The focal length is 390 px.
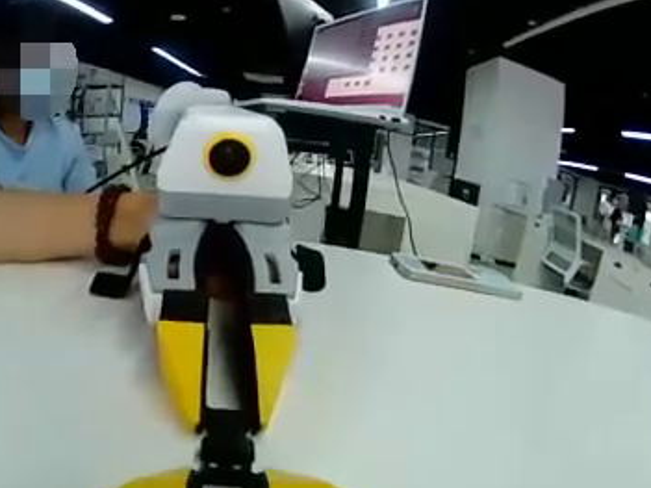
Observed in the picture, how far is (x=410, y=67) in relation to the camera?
1.898 ft

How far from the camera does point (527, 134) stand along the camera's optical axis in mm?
4082

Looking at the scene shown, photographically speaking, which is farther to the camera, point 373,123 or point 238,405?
point 373,123

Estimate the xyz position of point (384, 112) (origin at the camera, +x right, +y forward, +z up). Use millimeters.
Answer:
(104, 611, 214)

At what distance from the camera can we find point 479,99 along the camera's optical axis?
4.57 m

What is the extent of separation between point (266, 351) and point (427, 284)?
0.917 ft

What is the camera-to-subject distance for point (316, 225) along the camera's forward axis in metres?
1.84

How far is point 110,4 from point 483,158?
478.4cm

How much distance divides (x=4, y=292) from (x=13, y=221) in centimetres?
8.3

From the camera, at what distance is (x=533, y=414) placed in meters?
0.20

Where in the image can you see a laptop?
[355, 54]

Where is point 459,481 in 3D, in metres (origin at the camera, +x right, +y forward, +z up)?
(0.063, 0.138, -0.095)

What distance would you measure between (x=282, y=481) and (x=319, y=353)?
13.1cm

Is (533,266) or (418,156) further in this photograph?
(418,156)

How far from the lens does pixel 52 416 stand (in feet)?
0.40

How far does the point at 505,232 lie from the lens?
4.23 m

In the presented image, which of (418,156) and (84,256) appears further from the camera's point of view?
(418,156)

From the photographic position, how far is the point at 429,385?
21.4 centimetres
